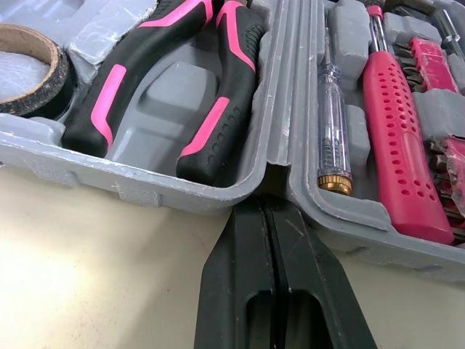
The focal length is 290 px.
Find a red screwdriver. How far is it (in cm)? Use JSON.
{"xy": [409, 198], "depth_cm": 9.8}
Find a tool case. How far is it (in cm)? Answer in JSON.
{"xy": [165, 112], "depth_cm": 10.6}
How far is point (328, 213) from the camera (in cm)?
8.2
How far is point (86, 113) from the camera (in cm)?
8.3
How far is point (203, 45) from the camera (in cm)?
13.3
